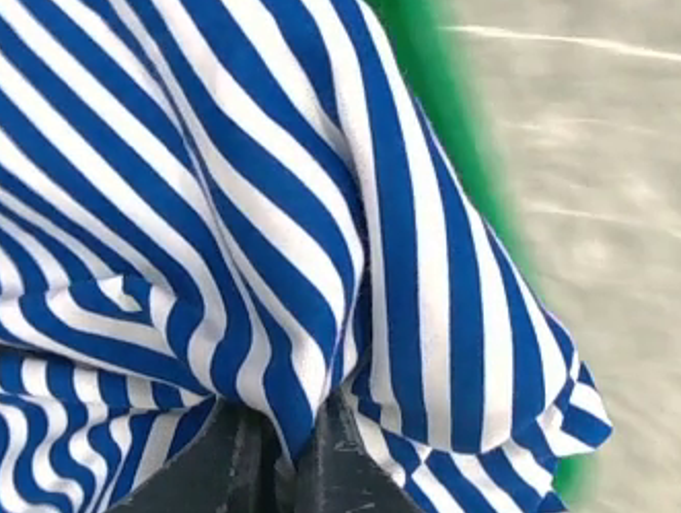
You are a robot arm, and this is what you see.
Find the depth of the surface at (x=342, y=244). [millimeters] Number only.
129
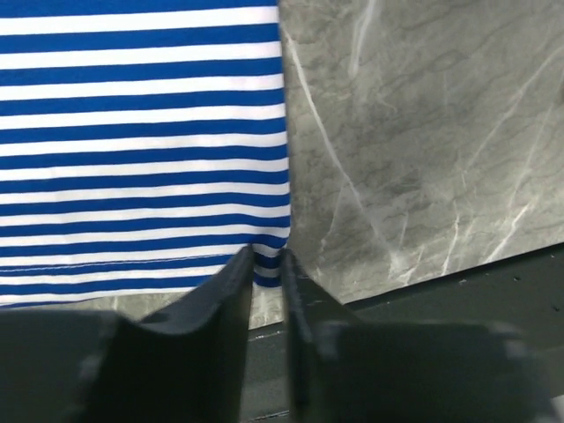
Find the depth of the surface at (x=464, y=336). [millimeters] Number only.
32
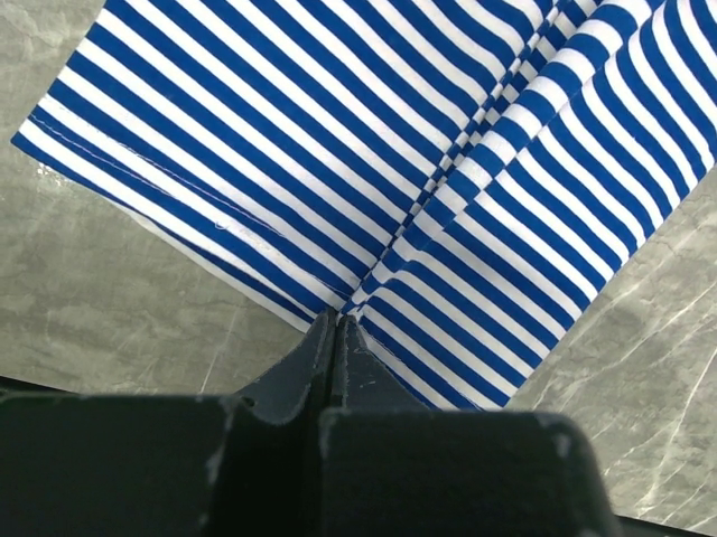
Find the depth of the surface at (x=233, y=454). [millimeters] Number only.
38
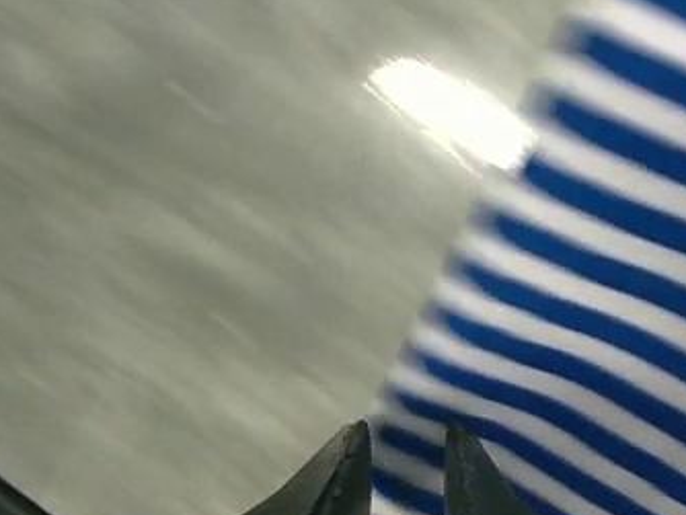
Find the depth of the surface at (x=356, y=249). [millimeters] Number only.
148
